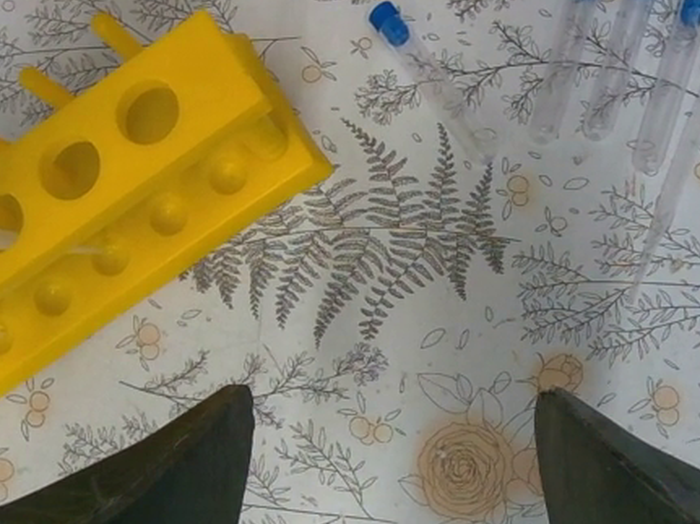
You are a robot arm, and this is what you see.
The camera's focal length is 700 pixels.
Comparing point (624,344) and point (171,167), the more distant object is point (624,344).
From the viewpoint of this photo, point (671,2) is 30.4 centimetres away.
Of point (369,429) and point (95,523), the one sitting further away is point (369,429).
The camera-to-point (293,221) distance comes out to 32.0 centimetres.
